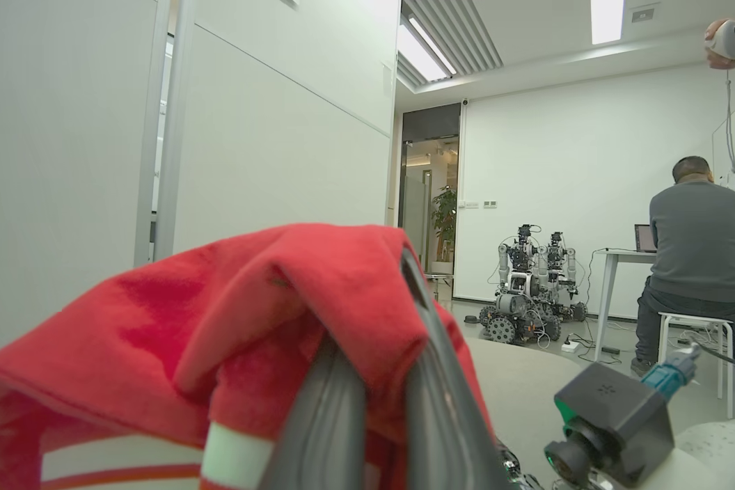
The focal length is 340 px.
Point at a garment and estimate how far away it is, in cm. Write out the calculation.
Pixel: (706, 234)
Edges: (705, 180), (705, 299)
Size in pixels = 299 - 180 = 119 px
Physical size: about 61.9 cm
Depth = focal length * physical size / size in pixels = 340 * 61.9 / 119 = 176.9 cm
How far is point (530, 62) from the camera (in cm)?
340.0
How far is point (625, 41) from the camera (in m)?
3.004
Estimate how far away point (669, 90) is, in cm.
314.4
